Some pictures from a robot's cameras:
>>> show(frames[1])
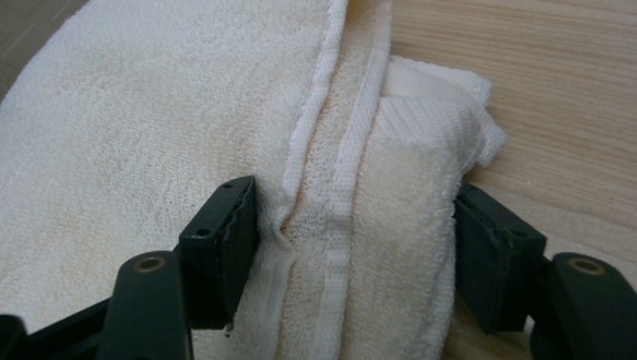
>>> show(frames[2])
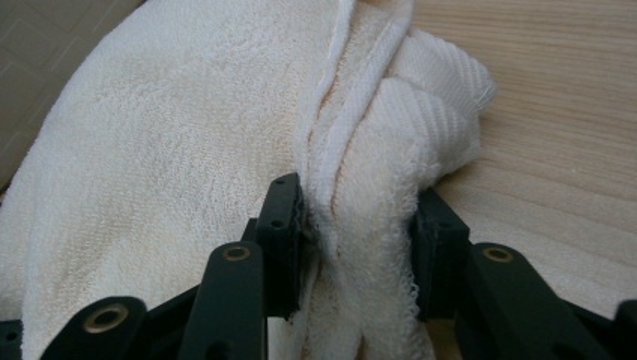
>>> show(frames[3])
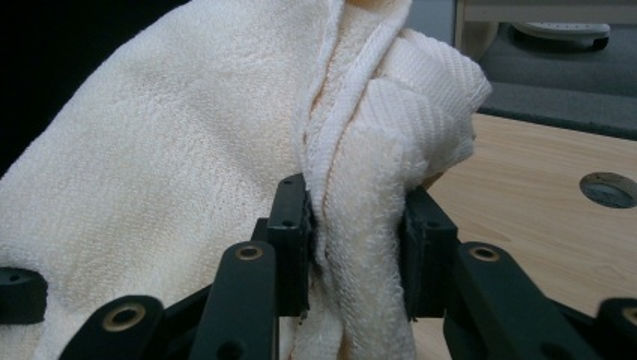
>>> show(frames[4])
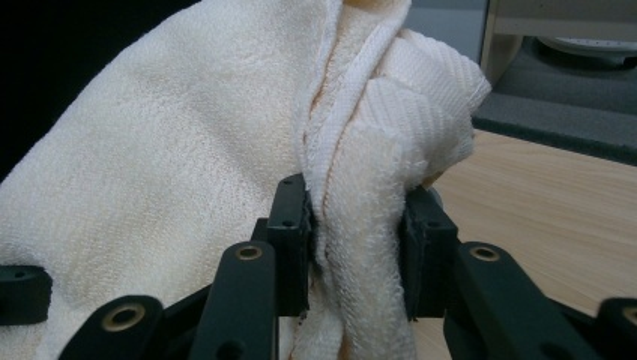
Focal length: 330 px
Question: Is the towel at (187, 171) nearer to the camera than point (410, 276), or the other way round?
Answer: Point (410, 276) and the towel at (187, 171) differ in depth, and the closer of them is point (410, 276).

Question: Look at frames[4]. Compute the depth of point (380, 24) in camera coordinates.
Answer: Relative to the camera, point (380, 24) sits at a depth of 9.4 cm.

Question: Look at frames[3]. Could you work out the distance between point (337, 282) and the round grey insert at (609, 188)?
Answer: Going straight from point (337, 282) to the round grey insert at (609, 188) covers 37.3 cm.

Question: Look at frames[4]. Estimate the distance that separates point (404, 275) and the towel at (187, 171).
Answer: Between point (404, 275) and the towel at (187, 171), the distance is 7.7 cm.

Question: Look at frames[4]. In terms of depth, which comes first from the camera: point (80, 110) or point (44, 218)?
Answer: Looking at point (80, 110) and point (44, 218), the camera sits closer to point (44, 218).

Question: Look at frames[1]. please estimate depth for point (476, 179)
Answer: The scene depth at point (476, 179) is 10.2 cm.

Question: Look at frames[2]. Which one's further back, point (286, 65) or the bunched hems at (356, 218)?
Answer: Comparing point (286, 65) with the bunched hems at (356, 218), the object at greater depth is point (286, 65).

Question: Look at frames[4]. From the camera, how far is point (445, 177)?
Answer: The z-distance from the camera to point (445, 177) is 39.3 cm.

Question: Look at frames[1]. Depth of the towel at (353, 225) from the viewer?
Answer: The estimated depth of the towel at (353, 225) from the camera is 8.3 cm.

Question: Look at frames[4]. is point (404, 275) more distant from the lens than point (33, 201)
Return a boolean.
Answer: false

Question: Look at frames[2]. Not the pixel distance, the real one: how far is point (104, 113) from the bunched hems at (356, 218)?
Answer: Straight-line distance, point (104, 113) to the bunched hems at (356, 218): 9.3 cm.

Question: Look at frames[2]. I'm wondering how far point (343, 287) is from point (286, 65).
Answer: A string stretched from point (286, 65) to point (343, 287) would measure 6.7 cm.

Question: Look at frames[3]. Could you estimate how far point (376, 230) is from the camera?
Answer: From the look of it, point (376, 230) is 8.4 cm from the camera.

